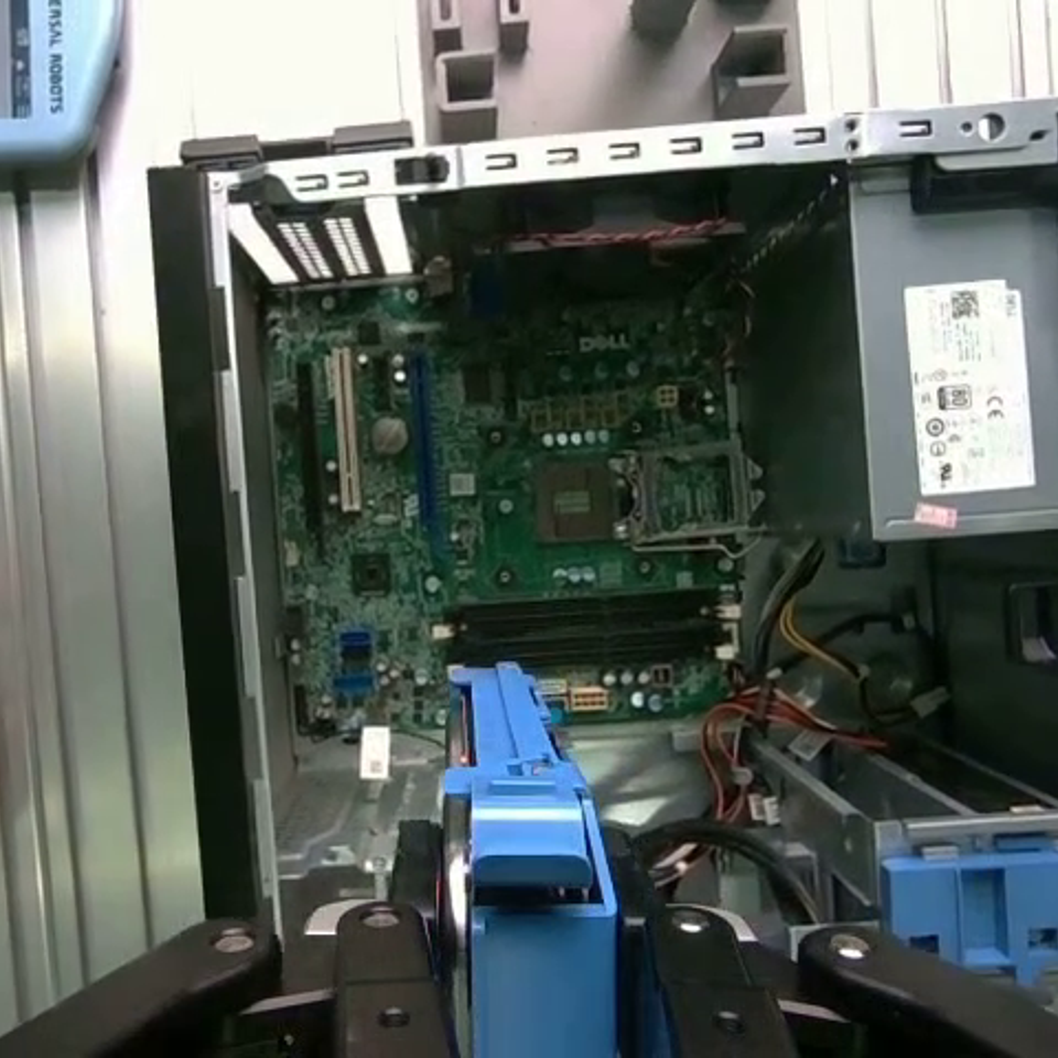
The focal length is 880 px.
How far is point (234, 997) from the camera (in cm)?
10.0
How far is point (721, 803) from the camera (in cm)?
44.7
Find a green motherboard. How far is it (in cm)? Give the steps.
Position in the image: (521, 486)
Edges: (280, 513), (751, 493)
Size in pixels = √((751 − 280)² + (513 − 493)²) = 471 px
Real size ≈ 24.6 cm
Distance = focal length × real size / size in pixels = 880 × 24.6 / 471 = 46.0 cm
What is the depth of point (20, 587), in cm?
49.8
